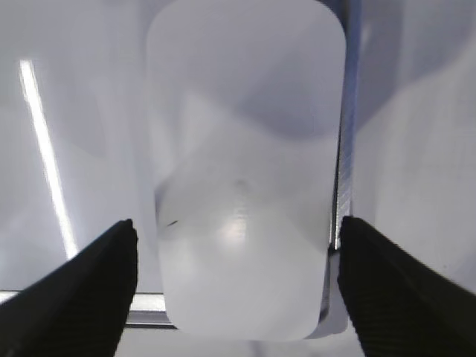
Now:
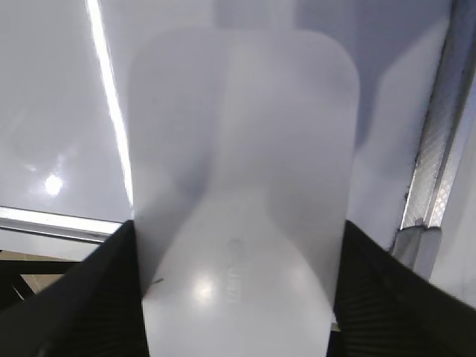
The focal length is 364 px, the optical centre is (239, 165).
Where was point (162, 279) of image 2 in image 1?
moved
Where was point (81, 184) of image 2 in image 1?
out of view
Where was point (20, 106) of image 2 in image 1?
out of view
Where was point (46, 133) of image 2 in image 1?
out of view
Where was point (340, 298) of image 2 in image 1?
on the gripper
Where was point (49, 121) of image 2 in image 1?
out of view
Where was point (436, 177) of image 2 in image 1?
[333, 192]
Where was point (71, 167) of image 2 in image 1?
out of view
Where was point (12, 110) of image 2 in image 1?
out of view
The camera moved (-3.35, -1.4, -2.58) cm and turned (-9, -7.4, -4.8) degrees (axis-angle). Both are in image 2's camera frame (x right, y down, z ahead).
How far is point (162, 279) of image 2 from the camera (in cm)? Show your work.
Match in image 1: it moved, so can't triangulate
Estimated depth ≈ 10.9 cm
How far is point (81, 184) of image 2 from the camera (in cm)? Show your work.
Match in image 1: out of view, so can't triangulate
Estimated depth ≈ 23.0 cm
